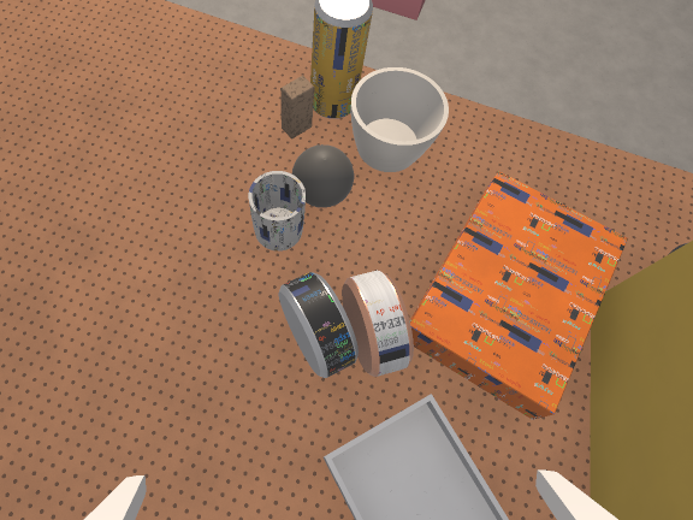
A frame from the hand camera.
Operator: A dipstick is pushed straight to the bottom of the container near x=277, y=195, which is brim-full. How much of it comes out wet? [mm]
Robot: 62
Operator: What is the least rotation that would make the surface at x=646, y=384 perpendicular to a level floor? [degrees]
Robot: 0
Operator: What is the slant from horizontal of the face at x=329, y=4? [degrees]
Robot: 0
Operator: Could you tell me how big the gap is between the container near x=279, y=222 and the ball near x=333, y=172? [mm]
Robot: 6
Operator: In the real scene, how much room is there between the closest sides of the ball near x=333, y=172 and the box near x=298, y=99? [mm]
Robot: 42
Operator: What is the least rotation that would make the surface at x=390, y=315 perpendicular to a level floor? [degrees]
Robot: 80
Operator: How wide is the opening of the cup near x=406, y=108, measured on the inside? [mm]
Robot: 86
